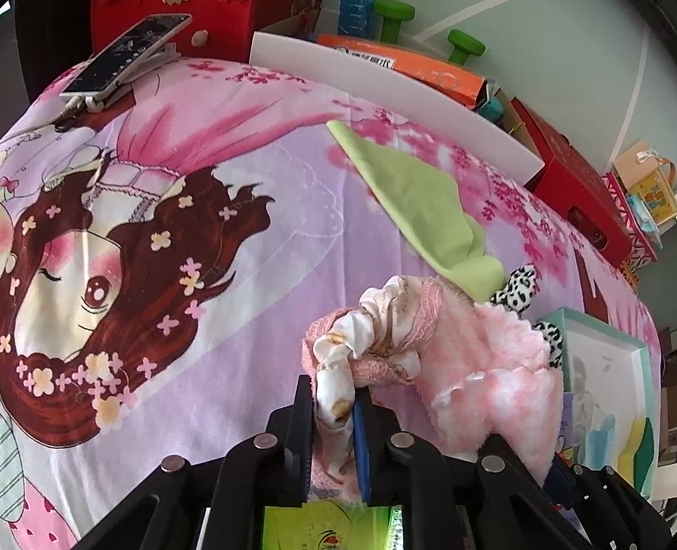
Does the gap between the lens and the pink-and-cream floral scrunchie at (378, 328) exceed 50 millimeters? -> Yep.
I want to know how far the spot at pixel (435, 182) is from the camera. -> Approximately 251 millimeters.
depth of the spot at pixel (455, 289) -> Approximately 186 millimeters.
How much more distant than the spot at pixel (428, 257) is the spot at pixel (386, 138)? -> Approximately 68 millimeters.
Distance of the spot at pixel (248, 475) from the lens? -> Approximately 57 millimeters.
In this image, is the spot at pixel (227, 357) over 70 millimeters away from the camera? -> Yep.
